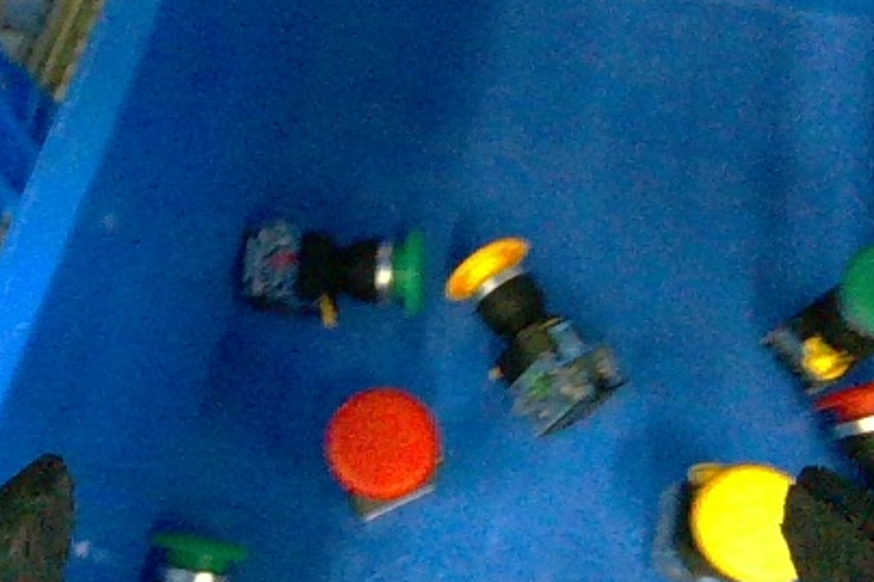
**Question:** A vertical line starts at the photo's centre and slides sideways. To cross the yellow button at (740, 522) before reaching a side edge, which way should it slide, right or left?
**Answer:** right

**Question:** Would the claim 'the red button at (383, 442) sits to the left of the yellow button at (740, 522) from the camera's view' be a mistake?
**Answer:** no

